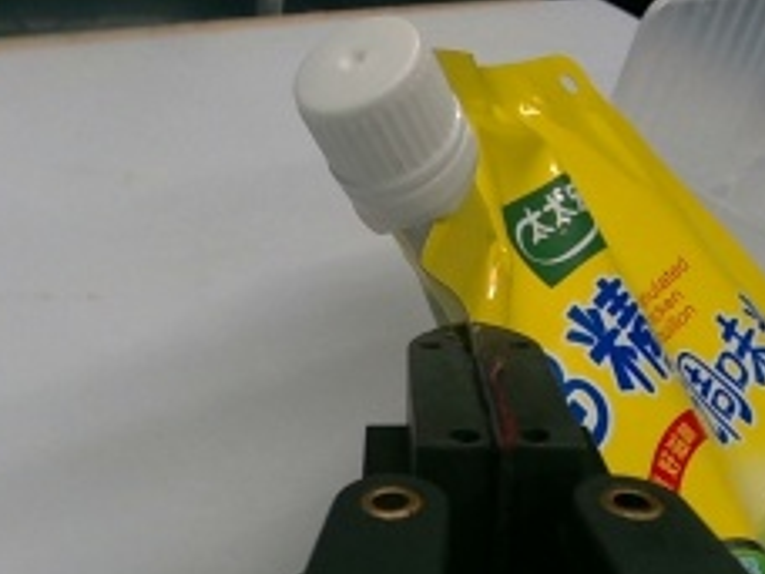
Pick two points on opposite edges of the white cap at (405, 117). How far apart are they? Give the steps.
True size: about 2.5 cm
Edge pixels: (327, 159), (451, 93)
Apparent size = sqrt((451 - 327)^2 + (159 - 93)^2) = 140 px
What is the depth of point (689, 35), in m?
0.27
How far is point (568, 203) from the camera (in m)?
0.16
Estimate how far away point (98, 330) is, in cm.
22.0
